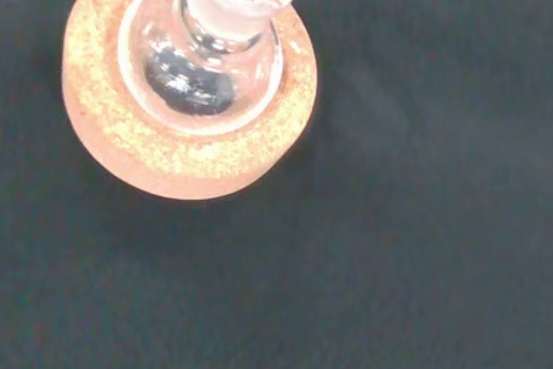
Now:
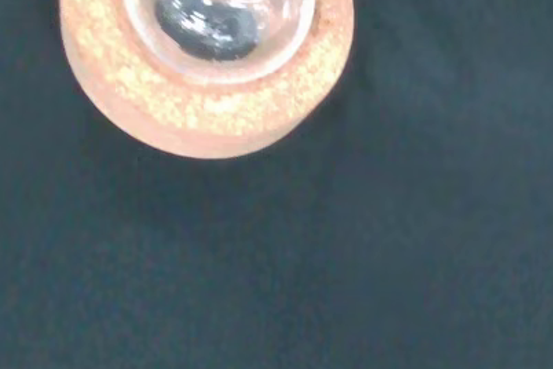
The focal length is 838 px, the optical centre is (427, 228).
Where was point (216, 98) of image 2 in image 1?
[198, 147]
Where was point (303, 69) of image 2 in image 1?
[273, 121]
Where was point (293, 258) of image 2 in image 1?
[266, 286]
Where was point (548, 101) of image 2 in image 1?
[490, 147]
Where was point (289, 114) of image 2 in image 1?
[261, 160]
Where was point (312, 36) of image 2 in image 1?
[281, 93]
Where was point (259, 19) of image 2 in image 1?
[235, 81]
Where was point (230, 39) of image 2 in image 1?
[209, 96]
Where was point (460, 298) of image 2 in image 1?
[415, 320]
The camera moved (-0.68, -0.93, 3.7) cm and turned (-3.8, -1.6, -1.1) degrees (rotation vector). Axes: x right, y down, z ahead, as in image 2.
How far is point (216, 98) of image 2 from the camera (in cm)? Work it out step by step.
Match in image 1: (198, 147)
Lens distortion: small
With the camera's turn undone = (198, 147) rotated by (3.8, 1.6, 1.1) degrees = (223, 87)
Shift in y = 87 - 98 = -11 px
Pixels from centre = 87 - 228 = -141 px
Depth = (focal length * move down - pixels from centre * move ahead) / shift = (838 * (-0.93) - (-141) * 3.7) / (-11) = (-779.34 - (-521.7)) / (-11) = -257.64 / (-11) = 23.4 cm
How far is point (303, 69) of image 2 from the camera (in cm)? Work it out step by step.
Match in image 1: (273, 121)
Lens distortion: small
With the camera's turn undone = (273, 121) rotated by (3.8, 1.6, 1.1) degrees = (298, 62)
Shift in y = 62 - 69 = -7 px, too small to triangulate
Estimated depth ~ 23.7 cm
